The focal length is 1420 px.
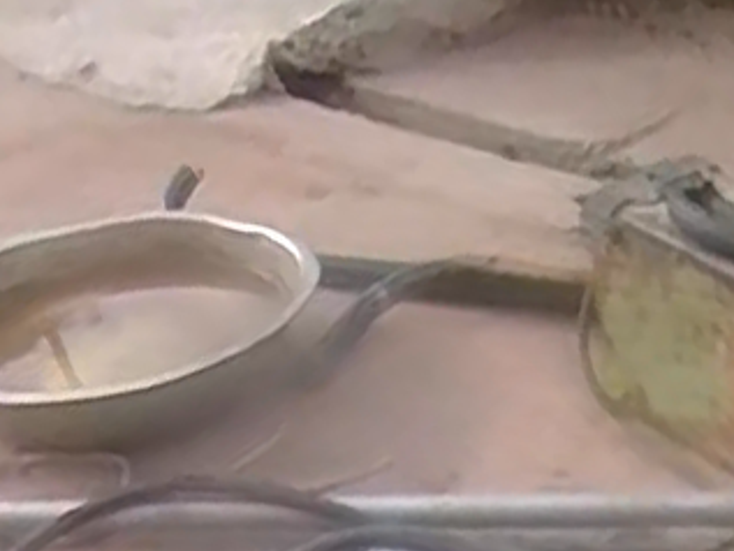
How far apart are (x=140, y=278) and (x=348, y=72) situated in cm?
90.4

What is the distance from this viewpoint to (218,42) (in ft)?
7.223

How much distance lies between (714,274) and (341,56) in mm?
1317

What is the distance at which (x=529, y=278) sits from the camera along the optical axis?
1.426 m

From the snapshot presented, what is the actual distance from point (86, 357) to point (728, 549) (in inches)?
28.28

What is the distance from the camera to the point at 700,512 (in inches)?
40.87

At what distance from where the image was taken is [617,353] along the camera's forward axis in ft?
4.024

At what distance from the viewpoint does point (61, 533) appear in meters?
1.144

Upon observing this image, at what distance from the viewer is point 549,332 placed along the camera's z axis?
136.4 cm

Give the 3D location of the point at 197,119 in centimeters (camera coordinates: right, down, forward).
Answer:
(-24.1, -22.5, 207.4)

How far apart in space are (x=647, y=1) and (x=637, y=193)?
137.6 cm

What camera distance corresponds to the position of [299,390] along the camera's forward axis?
140.2 centimetres

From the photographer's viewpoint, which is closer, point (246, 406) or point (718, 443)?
point (718, 443)

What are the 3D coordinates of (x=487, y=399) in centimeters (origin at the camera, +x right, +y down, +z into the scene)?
(11.2, 11.5, 131.2)

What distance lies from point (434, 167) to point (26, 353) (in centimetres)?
71.2

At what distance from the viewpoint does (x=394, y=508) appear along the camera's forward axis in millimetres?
1102

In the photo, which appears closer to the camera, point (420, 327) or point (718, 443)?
point (718, 443)

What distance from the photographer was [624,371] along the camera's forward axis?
4.023 feet

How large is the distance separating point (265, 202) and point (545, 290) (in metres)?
0.516

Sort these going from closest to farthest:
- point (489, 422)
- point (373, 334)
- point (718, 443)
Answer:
point (718, 443)
point (489, 422)
point (373, 334)

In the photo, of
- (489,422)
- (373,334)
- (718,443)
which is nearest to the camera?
(718,443)

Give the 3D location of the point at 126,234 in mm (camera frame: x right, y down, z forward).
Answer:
(-251, -42, 1521)

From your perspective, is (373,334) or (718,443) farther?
(373,334)
